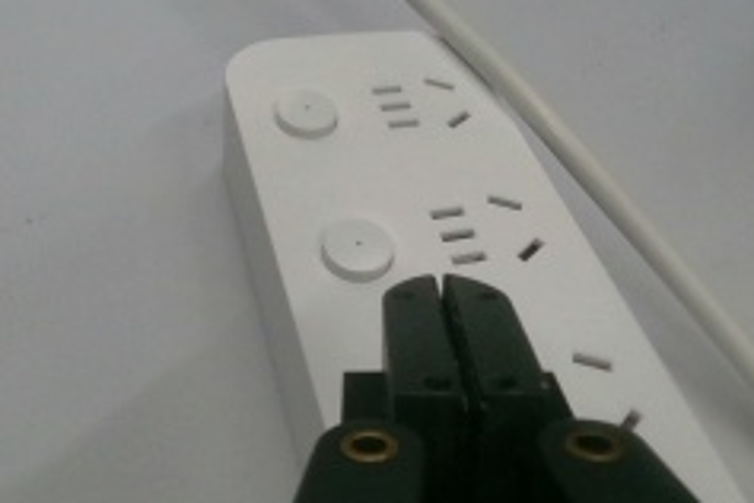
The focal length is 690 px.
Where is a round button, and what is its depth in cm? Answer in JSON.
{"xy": [357, 243], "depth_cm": 13.9}
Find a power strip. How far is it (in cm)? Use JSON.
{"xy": [389, 186], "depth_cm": 15.2}
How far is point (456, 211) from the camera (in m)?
0.151
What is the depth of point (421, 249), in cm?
14.3
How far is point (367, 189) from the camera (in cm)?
15.1
